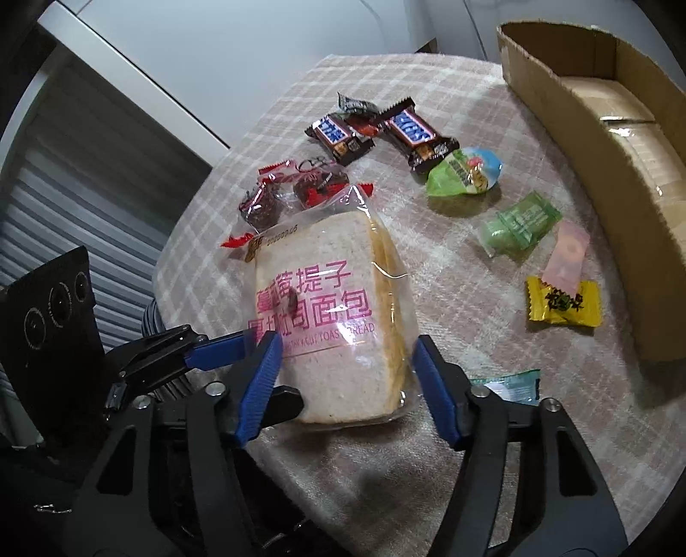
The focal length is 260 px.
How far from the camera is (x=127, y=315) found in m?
0.455

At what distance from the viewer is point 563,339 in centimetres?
9.5

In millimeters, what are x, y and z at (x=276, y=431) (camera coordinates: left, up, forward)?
(44, -102, 143)

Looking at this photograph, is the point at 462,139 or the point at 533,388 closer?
the point at 533,388

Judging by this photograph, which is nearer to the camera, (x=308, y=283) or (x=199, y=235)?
(x=308, y=283)

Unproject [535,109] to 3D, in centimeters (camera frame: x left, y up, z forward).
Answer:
(-14.5, 12.3, 13.4)

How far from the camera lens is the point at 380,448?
0.116 meters

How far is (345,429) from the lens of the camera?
0.128 metres

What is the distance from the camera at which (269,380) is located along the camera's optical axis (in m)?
0.092

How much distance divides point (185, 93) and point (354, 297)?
38.5cm

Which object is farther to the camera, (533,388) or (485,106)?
(485,106)

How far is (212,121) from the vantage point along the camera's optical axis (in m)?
0.319

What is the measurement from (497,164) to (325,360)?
14.1 cm

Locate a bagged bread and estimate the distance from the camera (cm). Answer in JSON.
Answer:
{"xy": [338, 309], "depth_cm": 11.2}

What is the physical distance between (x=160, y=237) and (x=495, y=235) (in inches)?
23.17

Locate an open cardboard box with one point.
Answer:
(600, 142)

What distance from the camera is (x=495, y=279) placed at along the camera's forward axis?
12.5cm

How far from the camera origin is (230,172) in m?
0.304

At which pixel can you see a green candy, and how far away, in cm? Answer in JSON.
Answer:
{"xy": [519, 223], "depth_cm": 11.9}

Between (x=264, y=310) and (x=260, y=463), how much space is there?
111mm
